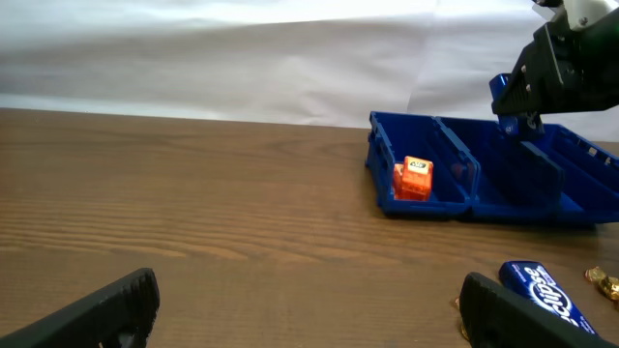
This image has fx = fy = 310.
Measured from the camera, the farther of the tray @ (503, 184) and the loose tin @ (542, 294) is the tray.
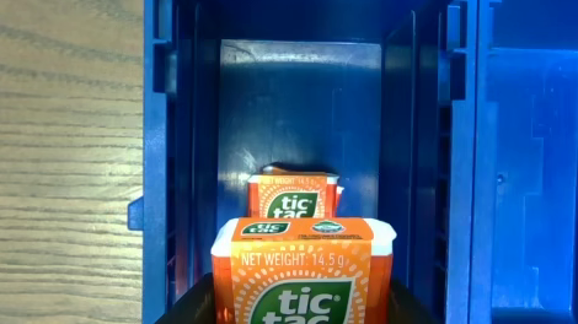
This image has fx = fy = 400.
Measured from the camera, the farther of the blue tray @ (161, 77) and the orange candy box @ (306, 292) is the blue tray.
